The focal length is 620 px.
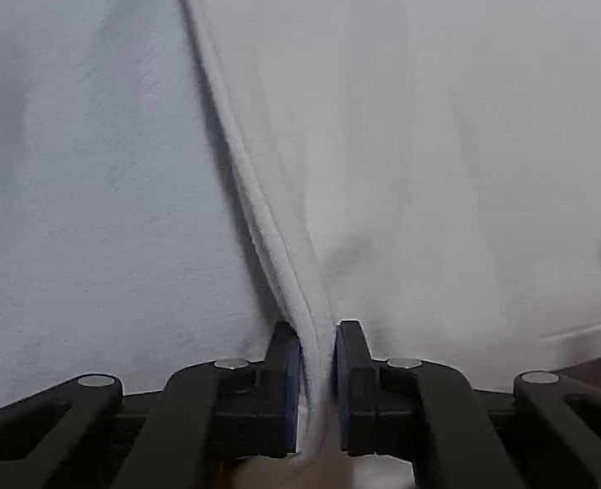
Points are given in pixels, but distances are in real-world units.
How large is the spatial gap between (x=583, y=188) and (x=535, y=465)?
167 mm

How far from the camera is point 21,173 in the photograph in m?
0.17

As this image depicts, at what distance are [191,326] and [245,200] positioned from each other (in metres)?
0.04

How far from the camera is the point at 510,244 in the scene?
204 millimetres

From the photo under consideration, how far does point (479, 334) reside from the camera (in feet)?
0.60

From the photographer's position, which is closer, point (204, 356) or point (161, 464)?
point (161, 464)

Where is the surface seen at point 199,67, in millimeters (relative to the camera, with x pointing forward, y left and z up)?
(199, 34, 58)

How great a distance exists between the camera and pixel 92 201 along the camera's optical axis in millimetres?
176

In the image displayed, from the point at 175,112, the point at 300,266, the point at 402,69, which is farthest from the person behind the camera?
the point at 402,69

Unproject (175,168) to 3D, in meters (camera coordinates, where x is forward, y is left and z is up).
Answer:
(0.185, 0.038, 0.022)

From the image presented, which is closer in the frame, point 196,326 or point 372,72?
point 196,326

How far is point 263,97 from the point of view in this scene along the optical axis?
198mm

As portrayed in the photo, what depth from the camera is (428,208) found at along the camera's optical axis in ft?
0.66

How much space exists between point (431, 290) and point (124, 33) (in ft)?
0.43

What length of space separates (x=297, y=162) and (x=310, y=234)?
2.6 centimetres

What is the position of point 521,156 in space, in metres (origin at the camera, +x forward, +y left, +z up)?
(0.219, -0.081, 0.032)

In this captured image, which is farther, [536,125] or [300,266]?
[536,125]

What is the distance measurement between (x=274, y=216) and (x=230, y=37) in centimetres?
7.1

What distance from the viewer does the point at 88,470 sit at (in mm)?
75

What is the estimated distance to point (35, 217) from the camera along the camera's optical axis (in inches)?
6.71

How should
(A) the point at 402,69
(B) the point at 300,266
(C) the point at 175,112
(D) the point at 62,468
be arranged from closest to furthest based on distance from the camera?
1. (D) the point at 62,468
2. (B) the point at 300,266
3. (C) the point at 175,112
4. (A) the point at 402,69

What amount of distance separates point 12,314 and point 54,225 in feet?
0.09

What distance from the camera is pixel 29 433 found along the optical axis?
0.08 m
